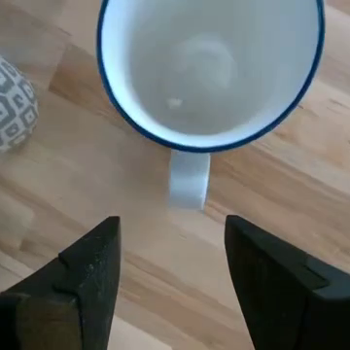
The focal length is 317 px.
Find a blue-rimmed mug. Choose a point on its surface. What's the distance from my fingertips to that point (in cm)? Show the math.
Where the fingertips would meet: pixel (176, 229), depth ≈ 10.9 cm
Blue-rimmed mug: pixel (207, 58), depth ≈ 20.3 cm
Forward = object depth - fingertip depth = 20.3 - 10.9 = 9.4 cm
Right of the fingertips ≈ 2.9 cm
Down from the fingertips ≈ -9.4 cm
Straight-line distance = sqrt(forward^2 + right^2 + down^2) = sqrt(9.4^2 + 2.9^2 + (-9.4)^2) = 13.6 cm
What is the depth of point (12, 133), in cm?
19.8
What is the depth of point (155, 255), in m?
0.237
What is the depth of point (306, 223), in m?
0.222
